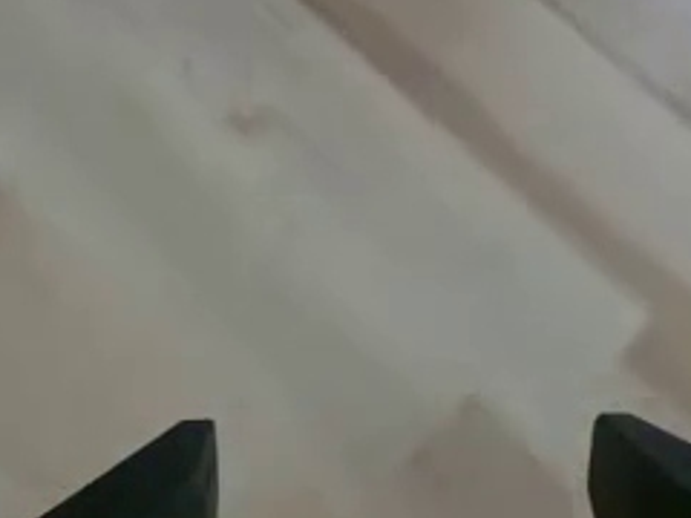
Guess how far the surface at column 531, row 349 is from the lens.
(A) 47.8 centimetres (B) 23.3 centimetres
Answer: B
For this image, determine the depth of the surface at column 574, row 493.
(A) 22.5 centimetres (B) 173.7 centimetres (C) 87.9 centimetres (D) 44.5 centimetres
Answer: A
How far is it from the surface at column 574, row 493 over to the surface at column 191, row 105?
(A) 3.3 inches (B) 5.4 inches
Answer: B
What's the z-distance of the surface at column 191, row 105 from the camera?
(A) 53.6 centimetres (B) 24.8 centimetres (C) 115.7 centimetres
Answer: B
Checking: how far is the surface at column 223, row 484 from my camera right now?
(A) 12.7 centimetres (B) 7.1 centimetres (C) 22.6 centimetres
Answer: C
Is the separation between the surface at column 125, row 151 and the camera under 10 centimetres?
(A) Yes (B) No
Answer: B
